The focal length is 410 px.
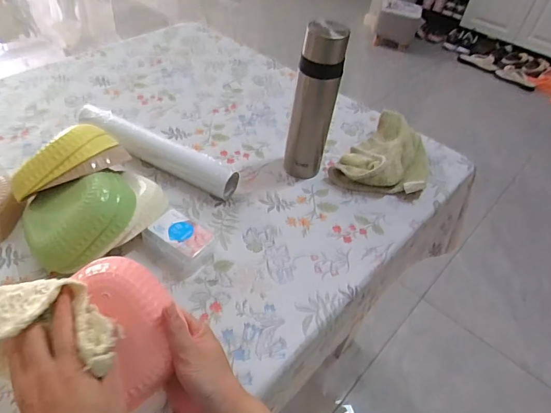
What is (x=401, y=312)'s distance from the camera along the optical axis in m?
1.386

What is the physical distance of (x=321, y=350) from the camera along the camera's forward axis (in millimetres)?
597

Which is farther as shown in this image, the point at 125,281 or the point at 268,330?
the point at 268,330

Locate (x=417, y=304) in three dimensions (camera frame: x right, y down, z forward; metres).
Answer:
(0.488, 0.339, 1.458)

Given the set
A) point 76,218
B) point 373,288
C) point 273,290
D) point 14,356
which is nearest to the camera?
point 14,356

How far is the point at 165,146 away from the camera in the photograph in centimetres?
64.7

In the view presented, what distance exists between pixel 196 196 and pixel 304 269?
0.673 ft

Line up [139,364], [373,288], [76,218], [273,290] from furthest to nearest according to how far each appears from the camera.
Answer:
[373,288] → [273,290] → [76,218] → [139,364]

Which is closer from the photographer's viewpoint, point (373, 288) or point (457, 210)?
point (373, 288)

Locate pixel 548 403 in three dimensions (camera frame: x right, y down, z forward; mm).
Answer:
(787, 570, 1247)

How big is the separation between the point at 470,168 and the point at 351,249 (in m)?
0.329

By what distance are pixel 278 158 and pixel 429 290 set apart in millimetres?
1012

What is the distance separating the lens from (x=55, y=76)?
33.12 inches

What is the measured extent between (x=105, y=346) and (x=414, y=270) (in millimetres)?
1295

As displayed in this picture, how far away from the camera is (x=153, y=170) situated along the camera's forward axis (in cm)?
66.9

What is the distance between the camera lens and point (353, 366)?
49.06 inches

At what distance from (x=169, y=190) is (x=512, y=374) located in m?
1.236

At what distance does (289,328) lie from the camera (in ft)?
1.630

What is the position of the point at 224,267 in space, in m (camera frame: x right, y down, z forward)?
(-0.069, 0.082, 0.549)

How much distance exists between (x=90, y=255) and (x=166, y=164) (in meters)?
0.214

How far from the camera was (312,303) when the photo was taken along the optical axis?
527 millimetres

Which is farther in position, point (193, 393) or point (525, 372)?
point (525, 372)

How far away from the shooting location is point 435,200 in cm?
70.1
